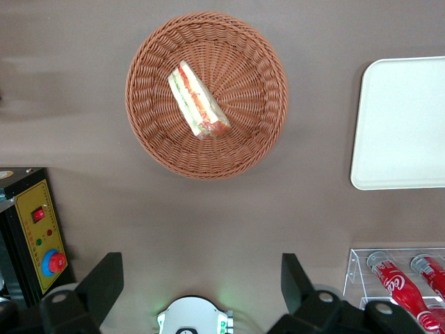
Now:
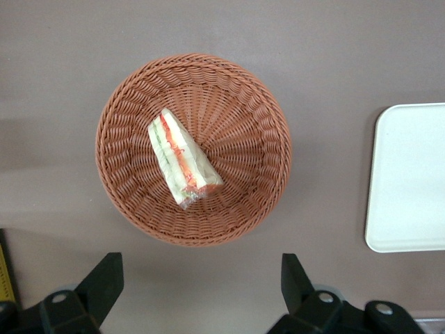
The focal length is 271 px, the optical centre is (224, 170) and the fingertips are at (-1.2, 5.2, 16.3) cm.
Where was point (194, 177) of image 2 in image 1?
[208, 114]
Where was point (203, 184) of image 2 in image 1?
[215, 119]
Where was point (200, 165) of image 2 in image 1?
[212, 108]
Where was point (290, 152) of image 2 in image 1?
[287, 98]
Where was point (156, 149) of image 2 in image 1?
[176, 95]
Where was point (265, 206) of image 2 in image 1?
[266, 145]
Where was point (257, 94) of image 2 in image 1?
[260, 48]
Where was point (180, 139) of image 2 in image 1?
[196, 85]
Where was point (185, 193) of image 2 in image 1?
[202, 127]
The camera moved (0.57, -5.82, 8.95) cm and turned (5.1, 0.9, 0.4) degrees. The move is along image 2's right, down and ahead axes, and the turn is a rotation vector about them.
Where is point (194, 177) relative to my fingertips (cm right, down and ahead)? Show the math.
Same point in image 1: (208, 114)
Lens distortion: small
With the camera's turn undone = (208, 114) rotated by (-5.1, -0.9, -0.4) degrees = (204, 139)
Parallax in y = 139 - 177 = -38 px
Pixels from centre = 139 - 170 = -31 px
Depth = (focal length × move down - pixels from centre × move ahead) / parallax = (271 × (-5.82) - (-31) × 8.95) / (-38) = (-1577.22 - (-277.45)) / (-38) = -1299.77 / (-38) = 34.2 cm
Right of the camera = (x - centre x) × depth / focal length = (194 - 224) × 34.2 / 271 = -3.8 cm
Down from the camera = (y - centre y) × depth / focal length = (177 - 170) × 34.2 / 271 = 0.9 cm
Offset = (right, down, depth) - fingertips = (-3.8, 0.9, 34.2) - (-1.2, 5.2, 16.3) = (-2.6, -4.3, 17.9) cm
Is that point where the fingertips would close? no
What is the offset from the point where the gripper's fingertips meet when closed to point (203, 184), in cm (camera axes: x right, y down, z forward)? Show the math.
Same point in image 1: (215, 119)
Lens distortion: small
With the camera's turn undone = (215, 119) rotated by (-5.1, -0.9, -0.4) degrees = (211, 144)
Parallax in y = 144 - 184 = -40 px
Pixels from centre = 144 - 170 = -26 px
Depth = (focal length × move down - pixels from centre × move ahead) / parallax = (271 × (-5.82) - (-26) × 8.95) / (-40) = (-1577.22 - (-232.7)) / (-40) = -1344.52 / (-40) = 33.6 cm
Right of the camera = (x - centre x) × depth / focal length = (203 - 224) × 33.6 / 271 = -2.6 cm
Down from the camera = (y - centre y) × depth / focal length = (184 - 170) × 33.6 / 271 = 1.7 cm
Offset = (right, down, depth) - fingertips = (-2.6, 1.7, 33.6) - (-1.2, 5.2, 16.3) = (-1.4, -3.5, 17.3) cm
Is that point where the fingertips would close? no
